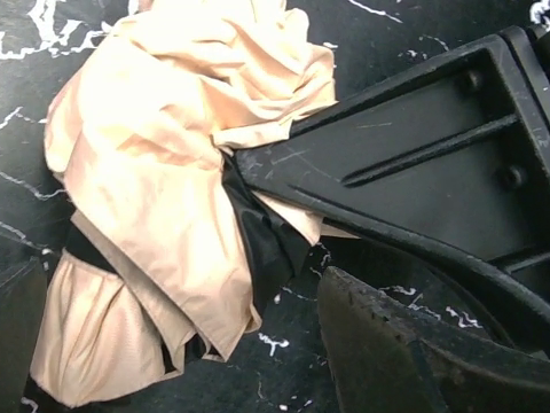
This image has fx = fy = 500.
- proximity winner the surface at (363,334) vs the surface at (154,364): The surface at (363,334)
- proximity winner the surface at (65,155) vs the surface at (358,127): The surface at (65,155)
- camera depth of the surface at (290,60): 152 mm
- real distance the surface at (290,60) to the surface at (88,398): 119 mm
- distance camera to the surface at (88,398): 142 mm
- the surface at (280,77) camera distance: 152 mm
- Euclidean the surface at (363,334)–the surface at (280,77): 79 mm
